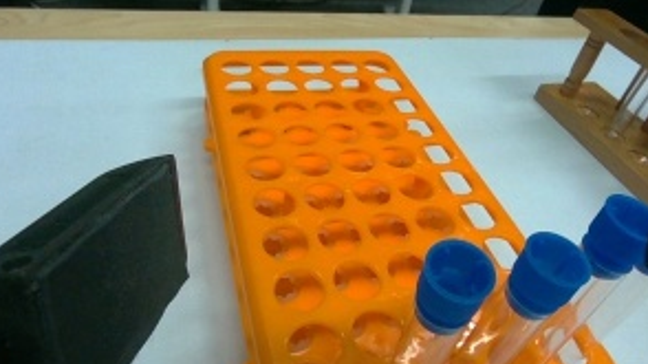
Q: In this image, is the small blue cap seen at 459,272 narrower than 3 centimetres? (Y/N)
A: Y
Q: Please estimate how far the small blue cap seen at 459,272 lies from the orange rack seen at 351,184. (in centimetres)
A: 11.8
Q: Can u tell how long the small blue cap seen at 459,272 is
(in centimetres)
A: 2.1
Q: What is the distance between the camera and the orange rack seen at 351,184 in centimetres?
A: 22.3
